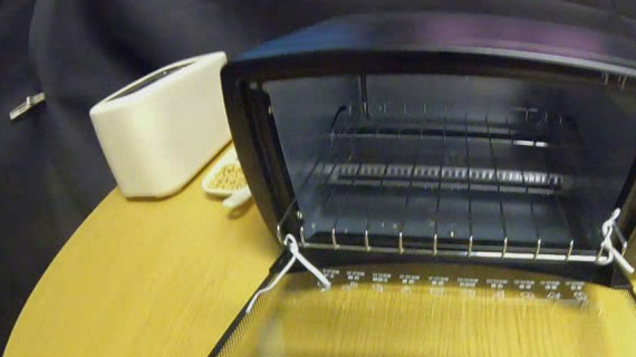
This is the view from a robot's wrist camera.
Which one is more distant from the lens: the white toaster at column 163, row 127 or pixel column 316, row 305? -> The white toaster at column 163, row 127 is further.
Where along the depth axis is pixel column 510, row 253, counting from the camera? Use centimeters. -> It's roughly 23.3 cm from the lens.
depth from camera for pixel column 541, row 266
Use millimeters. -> I'd say 227 mm.
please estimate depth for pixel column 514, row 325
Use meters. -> Pixel column 514, row 325 sits about 0.217 m away.
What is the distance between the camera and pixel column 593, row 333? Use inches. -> 7.5 in or so.
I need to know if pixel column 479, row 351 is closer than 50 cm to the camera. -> yes
